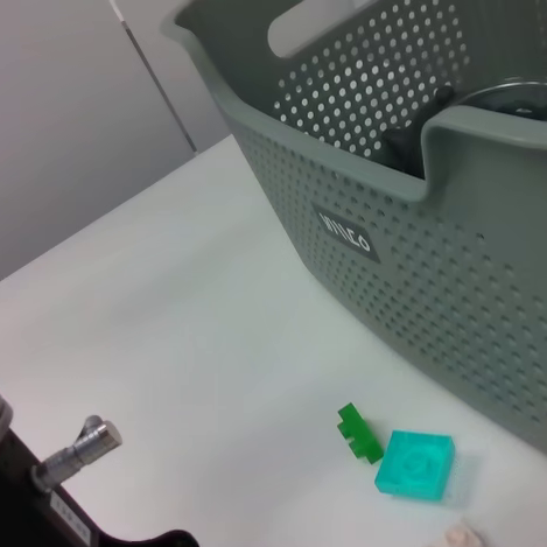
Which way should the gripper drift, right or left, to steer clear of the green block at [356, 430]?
Left
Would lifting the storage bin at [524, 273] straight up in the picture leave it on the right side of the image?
Yes
